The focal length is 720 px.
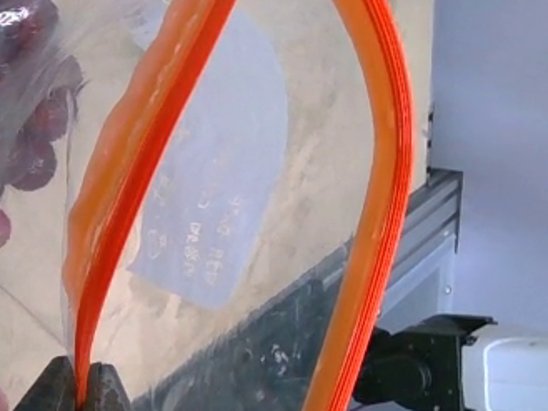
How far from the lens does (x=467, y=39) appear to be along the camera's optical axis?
0.789 metres

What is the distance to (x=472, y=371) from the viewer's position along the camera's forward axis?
0.547 m

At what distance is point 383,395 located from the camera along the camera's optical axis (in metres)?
0.574

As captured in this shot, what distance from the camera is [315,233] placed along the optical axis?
631mm

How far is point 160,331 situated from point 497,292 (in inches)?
19.77

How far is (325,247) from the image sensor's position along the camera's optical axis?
0.649 m

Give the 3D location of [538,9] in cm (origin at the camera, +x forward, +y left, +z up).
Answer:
(74.1, -23.7, 18.0)

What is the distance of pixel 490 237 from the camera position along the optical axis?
857mm

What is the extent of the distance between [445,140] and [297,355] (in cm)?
33.0

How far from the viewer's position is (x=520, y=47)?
0.763 meters

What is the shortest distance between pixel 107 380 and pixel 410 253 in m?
0.693

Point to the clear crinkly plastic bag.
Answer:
(219, 167)

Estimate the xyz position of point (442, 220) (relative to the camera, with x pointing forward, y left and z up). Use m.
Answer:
(0.846, -0.178, -0.018)

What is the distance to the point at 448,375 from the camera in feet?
1.823
